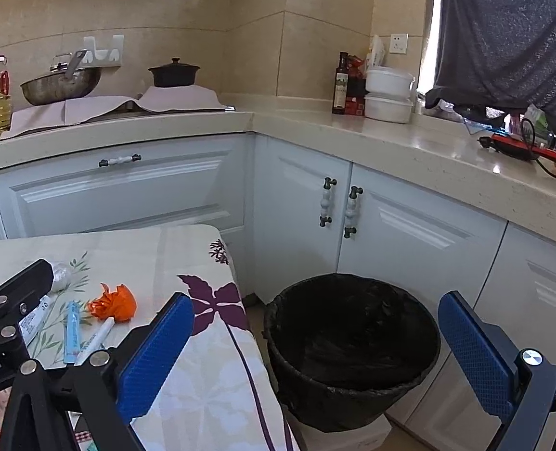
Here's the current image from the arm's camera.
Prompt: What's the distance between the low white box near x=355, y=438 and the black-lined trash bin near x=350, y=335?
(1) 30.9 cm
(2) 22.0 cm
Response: 2

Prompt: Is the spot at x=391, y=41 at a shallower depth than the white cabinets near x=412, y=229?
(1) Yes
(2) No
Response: 2

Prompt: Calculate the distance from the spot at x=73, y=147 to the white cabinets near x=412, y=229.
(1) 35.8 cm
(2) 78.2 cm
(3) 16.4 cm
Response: 2

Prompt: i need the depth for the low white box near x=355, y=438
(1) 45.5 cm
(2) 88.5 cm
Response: 1

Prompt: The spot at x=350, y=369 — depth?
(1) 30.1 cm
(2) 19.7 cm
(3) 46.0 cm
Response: 3

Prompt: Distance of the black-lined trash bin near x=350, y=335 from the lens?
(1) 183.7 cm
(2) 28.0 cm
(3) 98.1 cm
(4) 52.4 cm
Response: 4

